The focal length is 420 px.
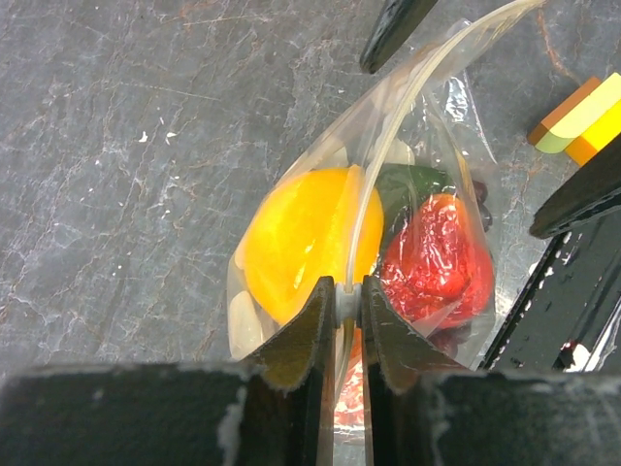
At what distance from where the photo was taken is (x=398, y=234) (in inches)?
8.35

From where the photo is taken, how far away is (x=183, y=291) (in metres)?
0.359

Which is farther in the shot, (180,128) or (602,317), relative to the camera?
(180,128)

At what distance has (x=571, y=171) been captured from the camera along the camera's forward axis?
33.6cm

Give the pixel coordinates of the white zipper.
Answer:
(393, 125)

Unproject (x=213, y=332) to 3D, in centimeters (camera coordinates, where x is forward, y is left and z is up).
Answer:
(34.8, 7.7, -8.0)

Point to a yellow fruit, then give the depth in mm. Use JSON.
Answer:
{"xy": [310, 238], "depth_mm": 191}

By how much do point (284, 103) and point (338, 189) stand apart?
0.214m

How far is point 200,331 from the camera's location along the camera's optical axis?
35.0 cm

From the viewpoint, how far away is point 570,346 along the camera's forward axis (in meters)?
0.305

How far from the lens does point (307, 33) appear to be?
400mm

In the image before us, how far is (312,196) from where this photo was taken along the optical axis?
19.9cm

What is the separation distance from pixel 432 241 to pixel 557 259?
178 mm

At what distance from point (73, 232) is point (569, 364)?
16.67 inches

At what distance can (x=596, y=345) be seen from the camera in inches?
11.85

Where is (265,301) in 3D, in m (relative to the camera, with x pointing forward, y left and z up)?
(0.197, 0.020, -0.032)

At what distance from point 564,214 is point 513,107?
28.1 cm

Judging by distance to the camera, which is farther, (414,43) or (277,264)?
(414,43)

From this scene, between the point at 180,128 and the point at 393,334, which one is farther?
the point at 180,128
